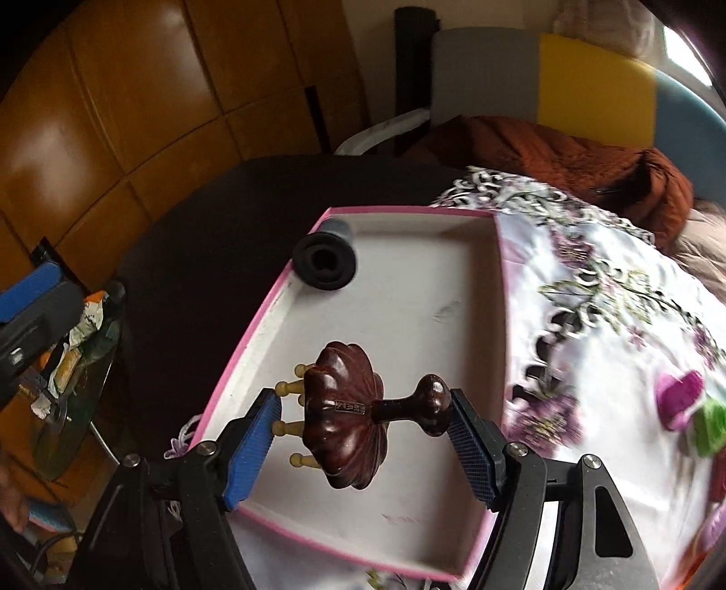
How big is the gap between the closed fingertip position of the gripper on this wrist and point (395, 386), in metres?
0.067

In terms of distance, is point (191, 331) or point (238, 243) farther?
point (238, 243)

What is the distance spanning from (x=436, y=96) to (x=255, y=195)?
2.413ft

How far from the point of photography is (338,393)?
0.098 m

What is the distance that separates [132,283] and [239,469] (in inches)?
21.48

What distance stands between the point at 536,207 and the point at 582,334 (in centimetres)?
19.6

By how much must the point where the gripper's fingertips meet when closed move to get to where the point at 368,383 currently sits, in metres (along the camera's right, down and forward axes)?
(0.002, -0.010, -0.018)

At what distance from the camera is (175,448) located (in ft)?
0.590

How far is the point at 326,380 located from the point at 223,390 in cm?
13.2

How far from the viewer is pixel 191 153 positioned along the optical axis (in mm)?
661

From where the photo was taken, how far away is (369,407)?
0.104 meters

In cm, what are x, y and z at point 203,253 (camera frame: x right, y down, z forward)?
(-25.0, -10.1, 38.1)

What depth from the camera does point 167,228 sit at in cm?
51.7

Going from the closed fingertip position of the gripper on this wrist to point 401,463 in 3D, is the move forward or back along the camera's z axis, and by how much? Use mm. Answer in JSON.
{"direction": "forward", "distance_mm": 27}

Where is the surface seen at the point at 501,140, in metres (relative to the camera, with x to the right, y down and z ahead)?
(0.333, -0.420, 0.505)

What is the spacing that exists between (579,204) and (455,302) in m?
0.275

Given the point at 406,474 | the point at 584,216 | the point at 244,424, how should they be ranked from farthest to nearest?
the point at 584,216 > the point at 406,474 > the point at 244,424

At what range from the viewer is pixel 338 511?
0.471 feet

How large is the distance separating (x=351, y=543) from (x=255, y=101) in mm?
1166

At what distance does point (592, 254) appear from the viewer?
232 millimetres

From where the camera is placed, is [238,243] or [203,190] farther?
[203,190]

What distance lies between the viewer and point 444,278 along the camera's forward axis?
0.243 metres

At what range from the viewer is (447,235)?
0.275 m

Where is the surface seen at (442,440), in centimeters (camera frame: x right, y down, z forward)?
(5.2, 7.8, 16.0)

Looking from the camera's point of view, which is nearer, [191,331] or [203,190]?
[191,331]

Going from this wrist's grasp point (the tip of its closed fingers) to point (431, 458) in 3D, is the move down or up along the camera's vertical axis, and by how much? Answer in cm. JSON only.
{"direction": "down", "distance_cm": 5.2}

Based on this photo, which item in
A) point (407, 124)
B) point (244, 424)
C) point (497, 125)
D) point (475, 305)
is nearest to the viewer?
point (244, 424)
